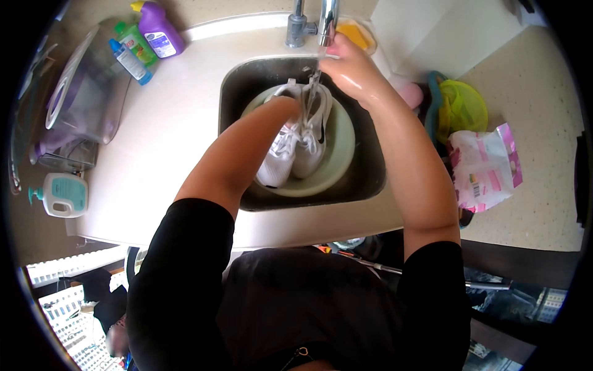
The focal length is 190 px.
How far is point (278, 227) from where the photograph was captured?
1.217ft

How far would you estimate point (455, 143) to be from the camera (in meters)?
0.312

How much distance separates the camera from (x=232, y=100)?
18.78 inches

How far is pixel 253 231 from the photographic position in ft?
1.193

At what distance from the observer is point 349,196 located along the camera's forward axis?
559 mm

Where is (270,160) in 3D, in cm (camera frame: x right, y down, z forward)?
(-7.0, -4.5, 46.3)

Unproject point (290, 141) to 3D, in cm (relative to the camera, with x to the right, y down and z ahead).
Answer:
(-2.1, -9.4, 47.4)

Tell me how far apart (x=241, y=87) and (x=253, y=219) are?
1.219ft

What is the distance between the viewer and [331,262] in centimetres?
24.6

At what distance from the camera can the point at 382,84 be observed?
17.5 cm

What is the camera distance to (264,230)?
368 millimetres

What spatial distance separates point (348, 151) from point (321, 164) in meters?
0.092

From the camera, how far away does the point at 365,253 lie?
1.006m

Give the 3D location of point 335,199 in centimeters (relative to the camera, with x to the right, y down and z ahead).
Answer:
(10.7, 5.9, 55.2)
